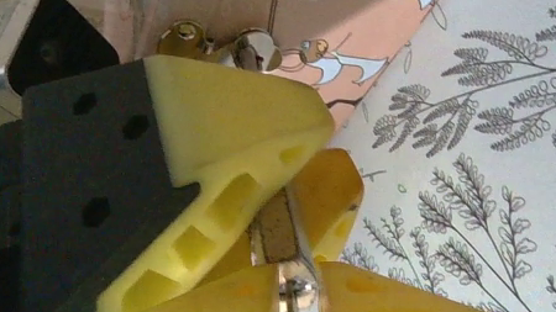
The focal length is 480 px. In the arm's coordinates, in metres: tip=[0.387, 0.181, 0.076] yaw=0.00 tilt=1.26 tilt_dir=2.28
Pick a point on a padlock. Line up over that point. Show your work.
Padlock: at (283, 237)
Going straight down, the gripper lands at: (298, 286)
Gap right in the picture ~ -0.001 m
Gap up in the picture ~ 0.009 m
Picture right, in the arm's axes = (cos(yaw), sin(yaw)) = (cos(0.00), sin(0.00)) = (1.000, 0.000)
Picture up, in the arm's axes = (-sin(yaw), cos(yaw)) = (0.000, 1.000)
Move = gap right * picture right + gap up * picture up = -0.001 * (1.000, 0.000) + 0.009 * (0.000, 1.000) = (-0.001, 0.009) m
Target = tip + move = (0.387, 0.181) + (-0.001, 0.009) = (0.386, 0.190) m
Length of the move = sqrt((-0.001)**2 + 0.009**2) = 0.009 m
Lined up already (within 0.02 m)? 0.009 < 0.02, so yes
